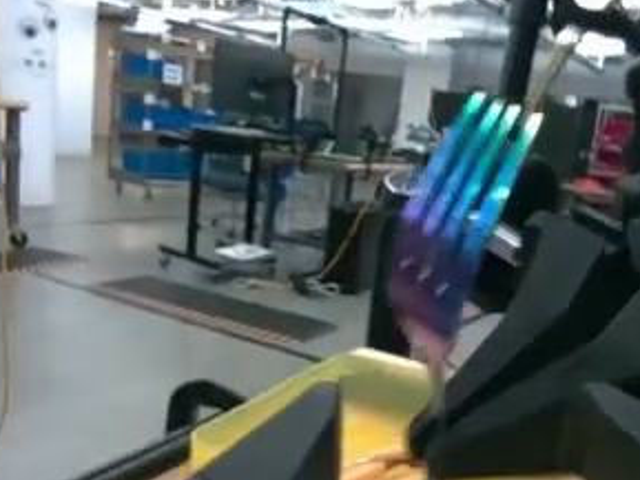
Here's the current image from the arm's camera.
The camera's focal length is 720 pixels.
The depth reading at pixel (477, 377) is 0.2 metres.
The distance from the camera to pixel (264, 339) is 3.7 metres.
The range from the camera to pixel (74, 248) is 5.2 metres.
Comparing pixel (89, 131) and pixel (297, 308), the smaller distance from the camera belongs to pixel (297, 308).
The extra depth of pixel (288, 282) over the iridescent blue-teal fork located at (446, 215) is 4.8 metres.
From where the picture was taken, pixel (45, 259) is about 4.8 metres away.
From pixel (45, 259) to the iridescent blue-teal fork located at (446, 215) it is 5.0 metres.
